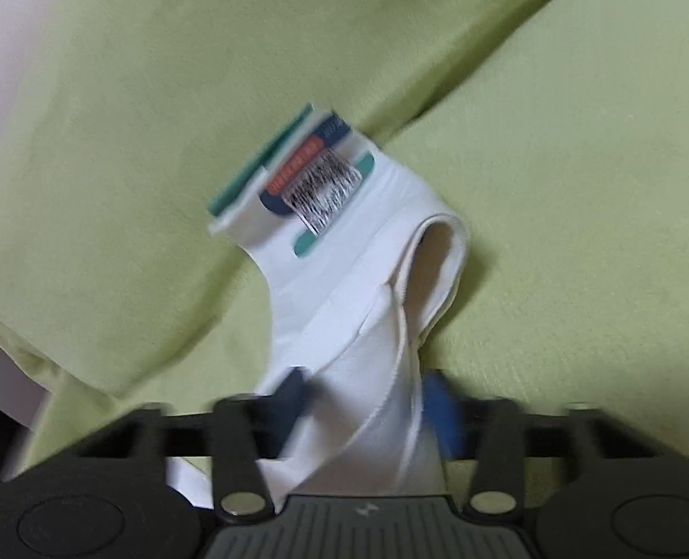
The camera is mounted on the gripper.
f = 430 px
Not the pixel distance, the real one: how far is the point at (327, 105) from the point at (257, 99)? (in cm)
6.2 centimeters
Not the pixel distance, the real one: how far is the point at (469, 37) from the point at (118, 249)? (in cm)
40.6 centimeters
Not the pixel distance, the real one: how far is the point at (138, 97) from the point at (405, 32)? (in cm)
24.7 centimeters
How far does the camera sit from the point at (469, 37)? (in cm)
30.7 centimeters
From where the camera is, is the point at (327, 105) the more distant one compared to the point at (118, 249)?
no
